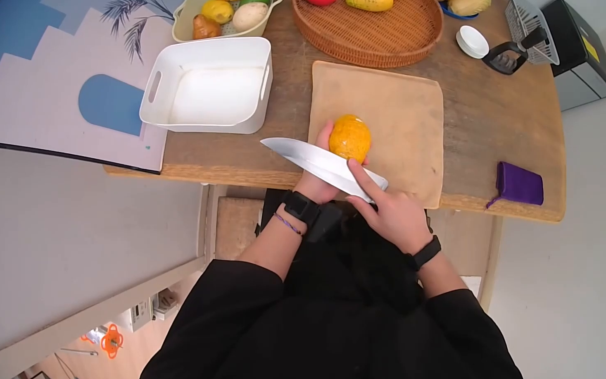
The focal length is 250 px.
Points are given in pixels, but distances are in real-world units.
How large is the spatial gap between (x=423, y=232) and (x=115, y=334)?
1146 mm

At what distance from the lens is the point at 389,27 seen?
48.2cm

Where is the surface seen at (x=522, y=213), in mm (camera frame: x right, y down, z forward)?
(534, 44, 446)

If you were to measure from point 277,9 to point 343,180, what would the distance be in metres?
0.473

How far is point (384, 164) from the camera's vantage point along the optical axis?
44.6 centimetres

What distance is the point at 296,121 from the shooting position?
477 mm

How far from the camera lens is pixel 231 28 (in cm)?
50.6

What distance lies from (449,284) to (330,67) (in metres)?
0.453

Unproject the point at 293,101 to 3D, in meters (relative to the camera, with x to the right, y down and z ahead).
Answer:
(-0.020, -0.176, 0.485)

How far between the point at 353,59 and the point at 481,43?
1.147ft

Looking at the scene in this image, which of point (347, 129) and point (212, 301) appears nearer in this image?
point (212, 301)

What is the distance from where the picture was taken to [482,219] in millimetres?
1220

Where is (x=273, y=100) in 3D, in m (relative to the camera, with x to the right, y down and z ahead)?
(-0.061, -0.179, 0.489)

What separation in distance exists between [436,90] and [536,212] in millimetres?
421

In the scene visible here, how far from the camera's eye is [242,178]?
0.474m

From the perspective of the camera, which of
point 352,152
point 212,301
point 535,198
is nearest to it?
point 212,301

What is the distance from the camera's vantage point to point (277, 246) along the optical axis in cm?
37.2

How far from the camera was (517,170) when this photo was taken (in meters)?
0.426

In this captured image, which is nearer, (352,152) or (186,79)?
(352,152)

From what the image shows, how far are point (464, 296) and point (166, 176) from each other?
0.620 m

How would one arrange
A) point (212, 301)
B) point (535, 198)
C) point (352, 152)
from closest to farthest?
point (212, 301) < point (352, 152) < point (535, 198)

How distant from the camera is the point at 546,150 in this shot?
452 millimetres

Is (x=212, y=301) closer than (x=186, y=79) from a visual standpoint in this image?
Yes
